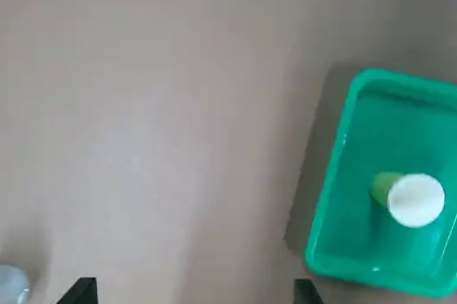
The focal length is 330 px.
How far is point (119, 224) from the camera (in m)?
0.579
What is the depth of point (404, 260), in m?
0.564
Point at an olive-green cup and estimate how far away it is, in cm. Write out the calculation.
Position in the image: (411, 197)
Opposite edges: (407, 226), (408, 173)
Size in the image = √((408 − 407)² + (226 − 173)²) = 53 px
Actual size ≈ 7.2 cm
Distance = focal length × actual size / size in the image = 330 × 7.2 / 53 = 44.8 cm
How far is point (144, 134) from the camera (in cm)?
55.0
